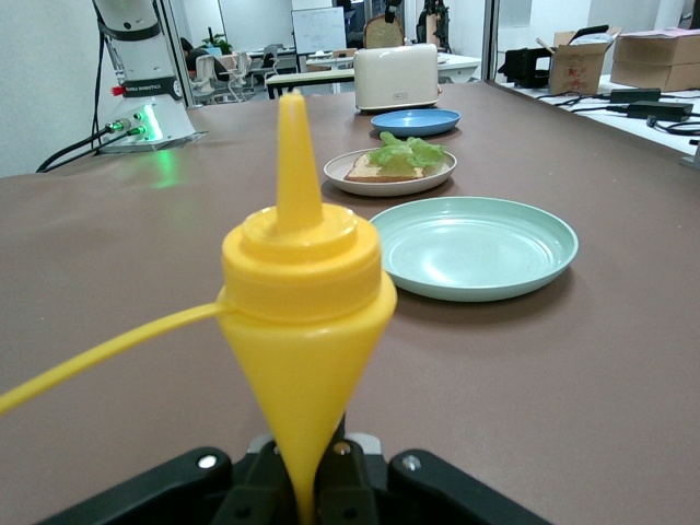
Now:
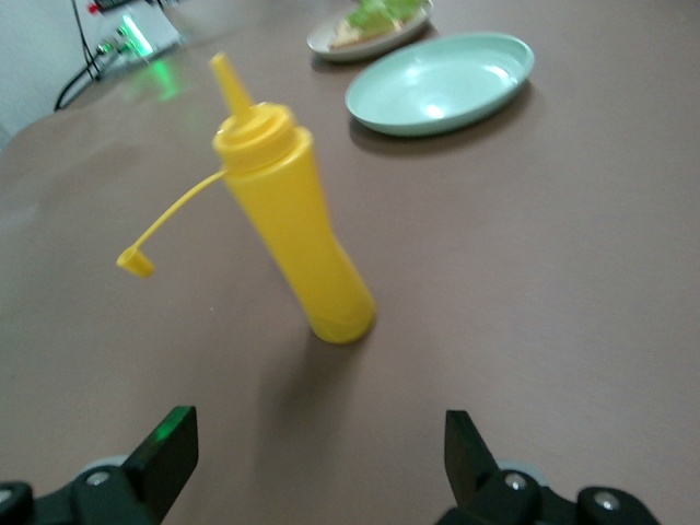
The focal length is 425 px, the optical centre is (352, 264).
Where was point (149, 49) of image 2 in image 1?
[159, 137]
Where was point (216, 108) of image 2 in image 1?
[208, 209]
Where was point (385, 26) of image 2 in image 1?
[406, 170]
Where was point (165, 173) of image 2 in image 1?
[125, 270]
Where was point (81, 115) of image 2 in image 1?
[62, 182]
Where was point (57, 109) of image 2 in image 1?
[40, 171]
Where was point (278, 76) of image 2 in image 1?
hidden
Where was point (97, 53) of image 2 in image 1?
[106, 129]
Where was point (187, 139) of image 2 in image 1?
[165, 236]
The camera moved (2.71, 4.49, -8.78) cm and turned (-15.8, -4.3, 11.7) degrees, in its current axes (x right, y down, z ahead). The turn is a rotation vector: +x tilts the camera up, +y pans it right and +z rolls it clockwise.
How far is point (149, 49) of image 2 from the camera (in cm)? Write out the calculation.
Match in image 1: (159, 137)
Lens distortion: small
With the camera's turn undone = (159, 137) rotated by (15.8, 4.3, -11.7) degrees = (141, 47)
Parallax in x = 141 − 149 = -8 px, too small to triangulate
Estimated depth ≈ 102.2 cm
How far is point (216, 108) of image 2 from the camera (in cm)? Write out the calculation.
Match in image 1: (208, 209)
Lens distortion: small
With the camera's turn undone = (208, 209) rotated by (15.8, 4.3, -11.7) degrees = (214, 116)
Parallax in y = 116 − 108 = 8 px, too small to triangulate
Estimated depth ≈ 65.7 cm
